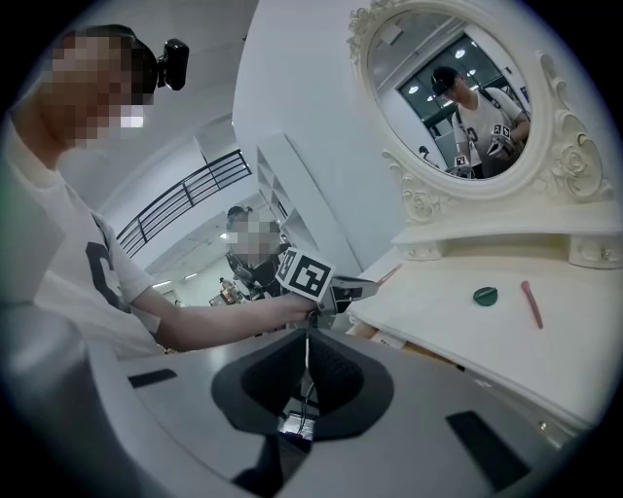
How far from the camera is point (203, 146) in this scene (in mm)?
2822

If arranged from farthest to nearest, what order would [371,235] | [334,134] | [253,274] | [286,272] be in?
[253,274] → [371,235] → [334,134] → [286,272]

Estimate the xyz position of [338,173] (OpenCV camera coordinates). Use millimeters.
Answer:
(189, -520, 843)

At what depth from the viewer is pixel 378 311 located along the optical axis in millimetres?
379

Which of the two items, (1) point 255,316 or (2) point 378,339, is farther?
(2) point 378,339

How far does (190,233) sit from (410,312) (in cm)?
375.3

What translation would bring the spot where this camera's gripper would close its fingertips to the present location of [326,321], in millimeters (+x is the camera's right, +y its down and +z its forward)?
(41, 69, 152)

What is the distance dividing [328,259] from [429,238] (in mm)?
816

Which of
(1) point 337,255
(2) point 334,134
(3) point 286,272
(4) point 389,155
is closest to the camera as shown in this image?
(3) point 286,272

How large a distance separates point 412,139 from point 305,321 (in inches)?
25.99

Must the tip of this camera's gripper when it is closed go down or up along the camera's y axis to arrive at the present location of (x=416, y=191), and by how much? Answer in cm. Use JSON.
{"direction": "up", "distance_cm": 29.3}

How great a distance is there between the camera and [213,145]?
289.6cm

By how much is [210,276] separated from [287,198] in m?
3.997

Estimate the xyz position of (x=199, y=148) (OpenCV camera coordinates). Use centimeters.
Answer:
(-279.4, -276.4, 273.0)

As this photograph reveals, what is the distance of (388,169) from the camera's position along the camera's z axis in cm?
53.4

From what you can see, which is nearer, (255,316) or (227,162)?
(255,316)

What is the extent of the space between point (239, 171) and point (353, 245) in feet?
10.654

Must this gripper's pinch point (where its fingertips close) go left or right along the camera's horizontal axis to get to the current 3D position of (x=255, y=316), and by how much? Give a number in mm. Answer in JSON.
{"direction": "left", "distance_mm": 89}

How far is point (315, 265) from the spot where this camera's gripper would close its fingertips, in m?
0.126

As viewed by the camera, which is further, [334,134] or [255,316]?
[334,134]

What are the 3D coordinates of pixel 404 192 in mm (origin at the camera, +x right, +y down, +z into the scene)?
(380, -253, 492)

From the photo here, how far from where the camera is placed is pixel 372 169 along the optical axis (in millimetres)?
613

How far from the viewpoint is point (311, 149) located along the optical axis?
2.980ft

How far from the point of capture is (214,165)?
2.865 metres

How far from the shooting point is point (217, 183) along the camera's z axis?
2.845 m

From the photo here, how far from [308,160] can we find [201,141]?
13.197 feet

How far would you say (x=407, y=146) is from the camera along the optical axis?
391 mm
